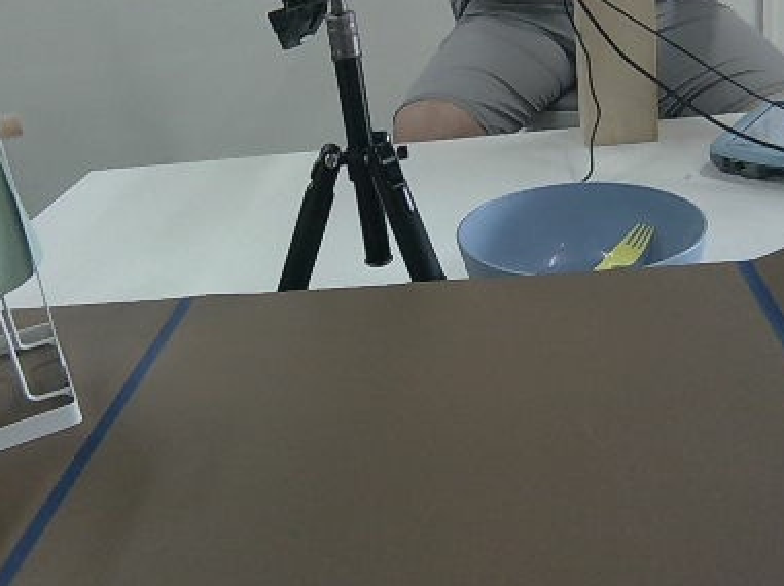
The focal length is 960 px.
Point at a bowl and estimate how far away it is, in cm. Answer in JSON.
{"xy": [548, 229], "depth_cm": 84.1}
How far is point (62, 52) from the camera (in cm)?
258.9
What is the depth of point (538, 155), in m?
1.231
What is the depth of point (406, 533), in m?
0.441
